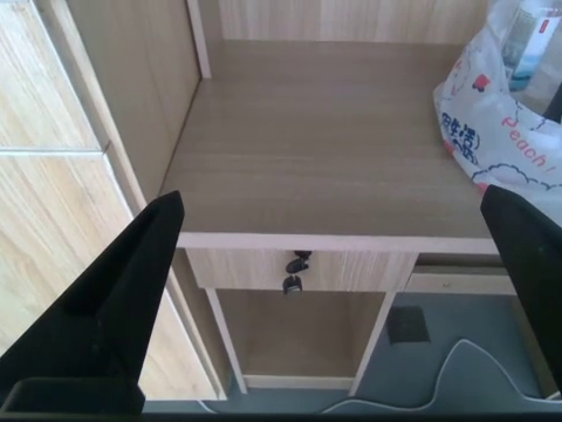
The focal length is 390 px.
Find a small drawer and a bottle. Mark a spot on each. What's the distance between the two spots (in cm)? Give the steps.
Small drawer: pixel (228, 269), depth ≈ 51.0 cm
Bottle: pixel (537, 34), depth ≈ 49.0 cm
Offset in the image plane ≈ 50.1 cm
Depth offset = 51.0 - 49.0 = 2.0 cm
Straight-line distance = √(offset in the image plane² + depth offset²) = √(50.1² + 2.0²) = 50.1 cm
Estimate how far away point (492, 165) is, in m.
0.448
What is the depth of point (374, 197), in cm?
46.8
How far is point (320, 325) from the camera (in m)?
0.971
